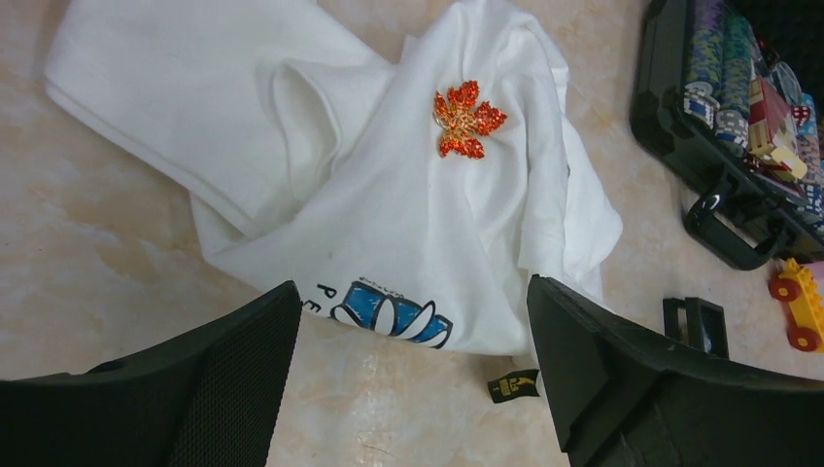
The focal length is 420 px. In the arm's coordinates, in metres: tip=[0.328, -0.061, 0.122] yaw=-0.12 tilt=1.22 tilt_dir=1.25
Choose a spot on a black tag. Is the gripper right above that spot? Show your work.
Black tag: pixel (513, 386)
Where the gripper would land: (344, 309)
Gap right in the picture ≈ 0.121 m
Gap up in the picture ≈ -0.041 m
Picture right, in the arm's axes = (cos(yaw), sin(yaw)) = (cos(-0.12), sin(-0.12)) = (0.993, -0.120)
Picture up, in the arm's axes = (-sin(yaw), cos(yaw)) = (0.120, 0.993)
Move = gap right × picture right + gap up × picture up = 0.121 × (0.993, -0.120) + (-0.041) × (0.120, 0.993) = (0.115, -0.055) m
Target = tip + move = (0.328, -0.061) + (0.115, -0.055) = (0.443, -0.116) m
Distance to move = √(0.115² + (-0.055)²) = 0.127 m
Lined up (within 0.02 m)? 0.127 ≥ 0.02, so no
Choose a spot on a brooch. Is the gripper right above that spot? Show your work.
Brooch: pixel (467, 122)
Where the gripper would land: (344, 309)
Gap right in the picture ≈ 0.059 m
Gap up in the picture ≈ 0.111 m
Picture right, in the arm's axes = (cos(yaw), sin(yaw)) = (cos(-0.12), sin(-0.12)) = (0.993, -0.120)
Picture up, in the arm's axes = (-sin(yaw), cos(yaw)) = (0.120, 0.993)
Move = gap right × picture right + gap up × picture up = 0.059 × (0.993, -0.120) + 0.111 × (0.120, 0.993) = (0.072, 0.103) m
Target = tip + move = (0.328, -0.061) + (0.072, 0.103) = (0.400, 0.042) m
Distance to move = √(0.072² + 0.103²) = 0.126 m
Lined up (within 0.02 m)? 0.126 ≥ 0.02, so no
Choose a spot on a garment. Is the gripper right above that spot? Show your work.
Garment: pixel (235, 89)
Where the gripper would land: (344, 309)
Gap right in the picture ≈ -0.066 m
Gap up in the picture ≈ 0.098 m
Picture right, in the arm's axes = (cos(yaw), sin(yaw)) = (cos(-0.12), sin(-0.12)) = (0.993, -0.120)
Picture up, in the arm's axes = (-sin(yaw), cos(yaw)) = (0.120, 0.993)
Move = gap right × picture right + gap up × picture up = -0.066 × (0.993, -0.120) + 0.098 × (0.120, 0.993) = (-0.054, 0.105) m
Target = tip + move = (0.328, -0.061) + (-0.054, 0.105) = (0.274, 0.044) m
Distance to move = √((-0.054)² + 0.105²) = 0.118 m
Lined up (within 0.02 m)? 0.118 ≥ 0.02, so no
